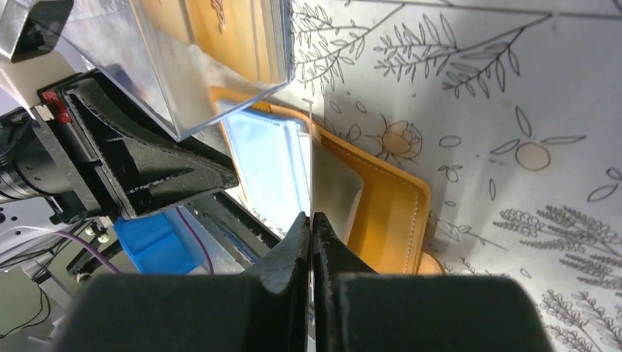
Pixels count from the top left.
Compared with the surface at <414, 169>, is the surface at <194, 248> closer to the camera?
[A] Yes
[B] No
B
Compared with the surface at <39, 74>, is the surface at <483, 27> closer to the camera?
[A] Yes
[B] No
A
Compared with the surface at <355, 68>, is the surface at <237, 130> closer to the camera?
[A] Yes
[B] No
B
For the log: distance between the surface at <483, 27> and the surface at <237, 130>?
[A] 323 mm
[B] 152 mm
B
Distance between the surface at <414, 169> and the surface at <194, 248> please
[A] 686 mm
[B] 1155 mm
A
